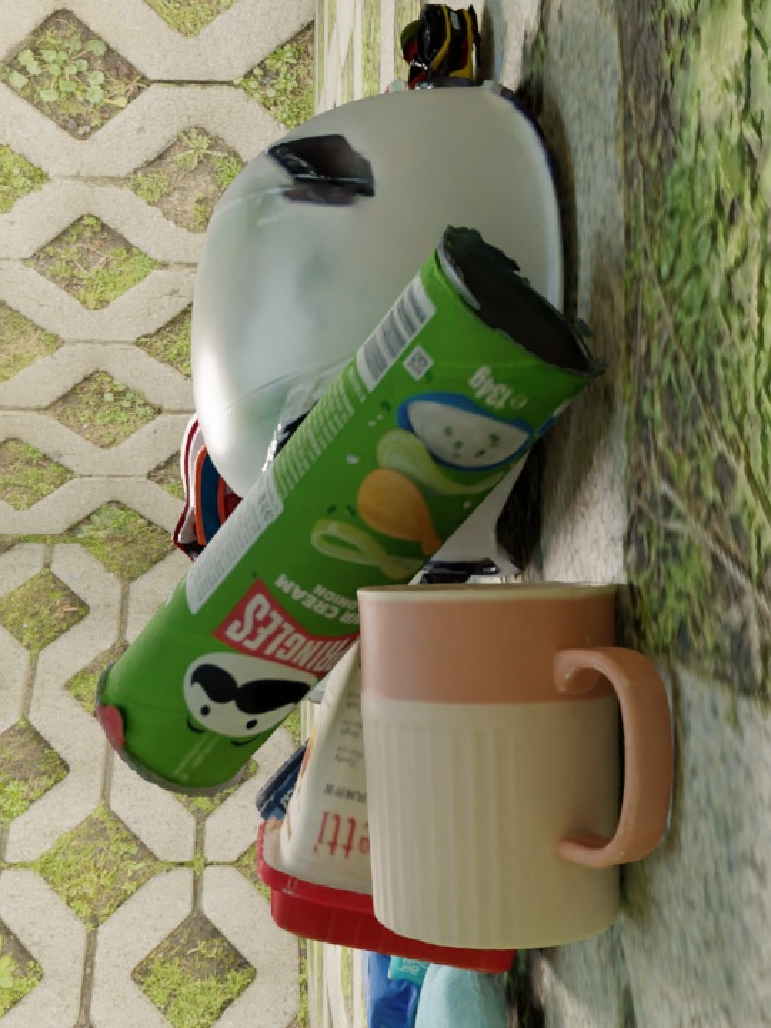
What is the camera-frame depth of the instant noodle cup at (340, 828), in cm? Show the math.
Opposite edges: (347, 651), (508, 969)
Physical size parallel to the image plane ≈ 14.9 cm
Size in the image = √((508 - 347)² + (969 - 651)²) = 356 px
Focal length ≈ 1310 px
Depth = focal length × physical size / size in the image = 1310 × 14.9 / 356 = 54.8 cm
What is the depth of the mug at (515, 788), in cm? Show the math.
Opposite edges: (515, 583), (515, 949)
Physical size parallel to the image plane ≈ 11.3 cm
Size in the image = 949 - 583 = 366 px
Depth = focal length × physical size / size in the image = 1310 × 11.3 / 366 = 40.4 cm
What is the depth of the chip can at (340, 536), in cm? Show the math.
Opposite edges: (531, 288), (139, 774)
Physical size parallel to the image plane ≈ 23.0 cm
Size in the image = √((531 - 139)² + (774 - 288)²) = 624 px
Depth = focal length × physical size / size in the image = 1310 × 23.0 / 624 = 48.3 cm
